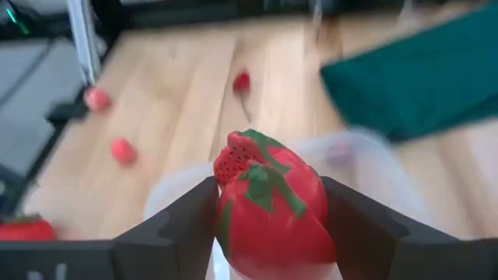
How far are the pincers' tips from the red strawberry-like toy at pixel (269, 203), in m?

Around 0.027 m to the red strawberry-like toy at pixel (269, 203).

